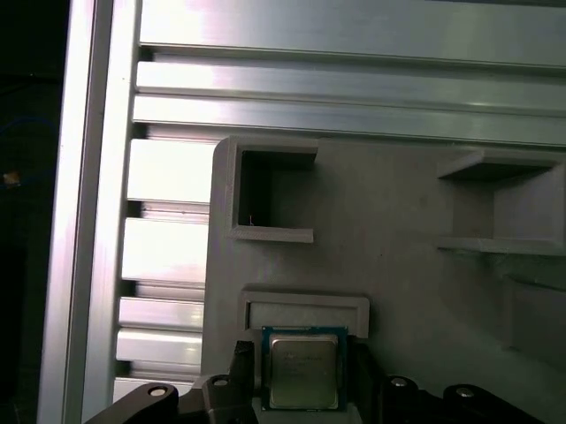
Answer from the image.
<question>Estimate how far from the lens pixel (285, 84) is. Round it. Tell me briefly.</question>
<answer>I'd say 18 centimeters.</answer>
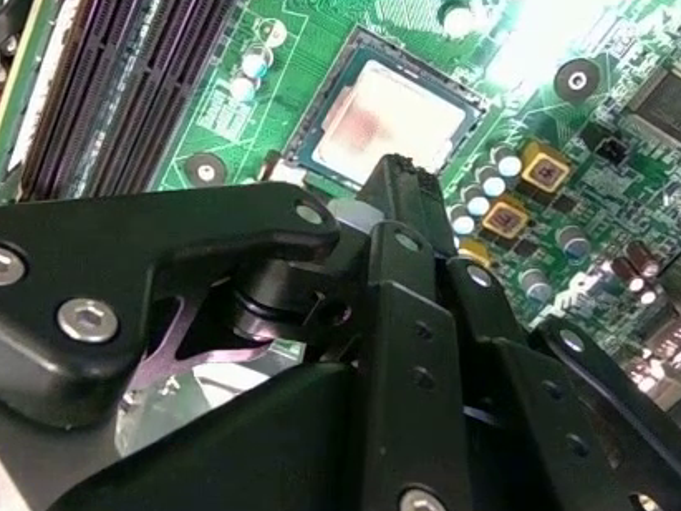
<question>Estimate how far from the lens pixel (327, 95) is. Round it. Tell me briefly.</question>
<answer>I'd say 17 centimeters.</answer>
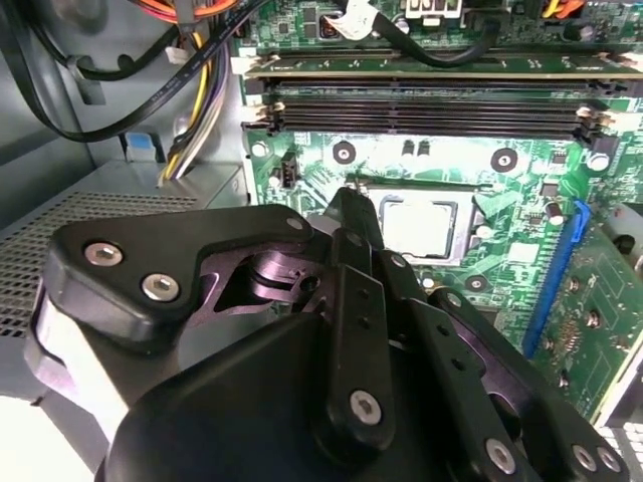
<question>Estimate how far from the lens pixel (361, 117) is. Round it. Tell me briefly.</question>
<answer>I'd say 18 centimeters.</answer>
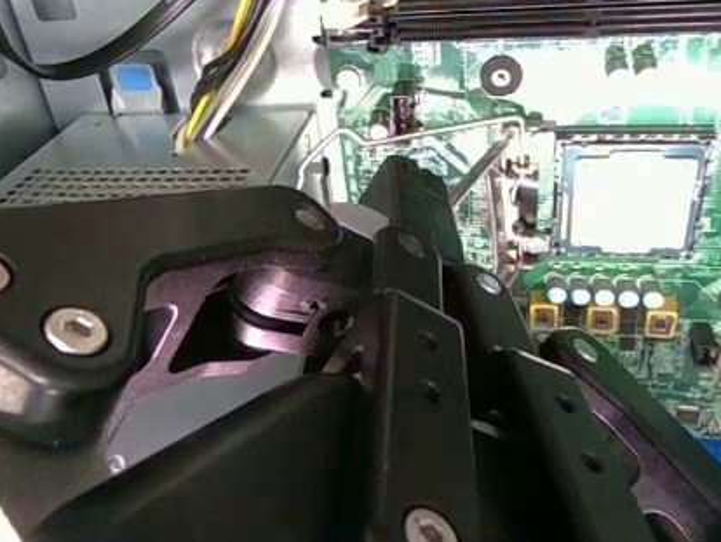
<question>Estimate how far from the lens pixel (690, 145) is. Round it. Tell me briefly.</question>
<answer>I'd say 19 centimeters.</answer>
